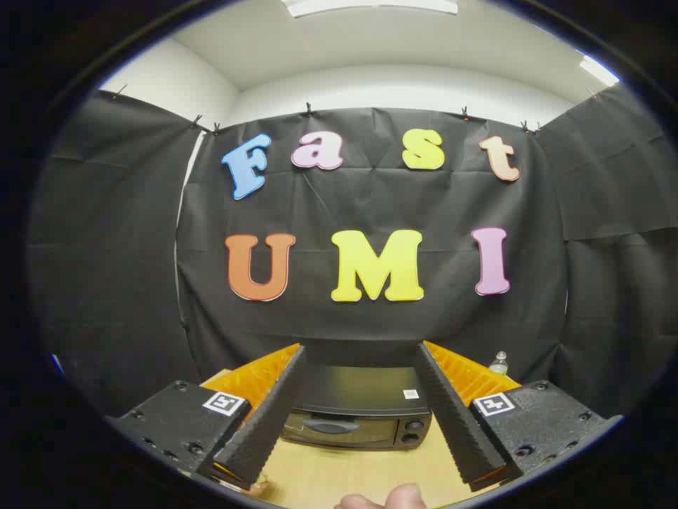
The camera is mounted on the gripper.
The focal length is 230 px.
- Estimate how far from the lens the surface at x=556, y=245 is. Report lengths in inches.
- Maybe 26.8 in.
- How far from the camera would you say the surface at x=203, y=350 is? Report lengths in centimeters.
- It's about 81.9 cm away.
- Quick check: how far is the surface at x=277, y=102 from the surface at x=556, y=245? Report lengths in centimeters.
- Around 174.4 cm.
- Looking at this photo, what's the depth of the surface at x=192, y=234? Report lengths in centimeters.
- I'd say 87.7 cm.
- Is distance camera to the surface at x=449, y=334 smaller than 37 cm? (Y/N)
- N
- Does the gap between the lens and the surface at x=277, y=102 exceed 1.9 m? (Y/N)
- N
